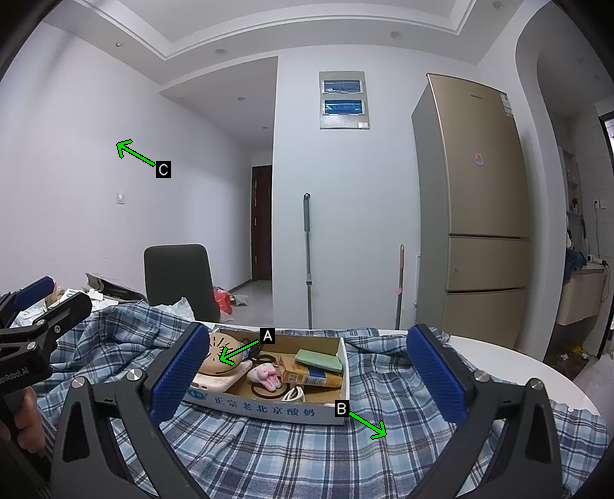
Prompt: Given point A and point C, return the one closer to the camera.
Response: Point A

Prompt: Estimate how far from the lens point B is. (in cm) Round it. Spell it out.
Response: Twenty centimetres

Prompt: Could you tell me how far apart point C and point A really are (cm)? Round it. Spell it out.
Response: Two hundred five centimetres

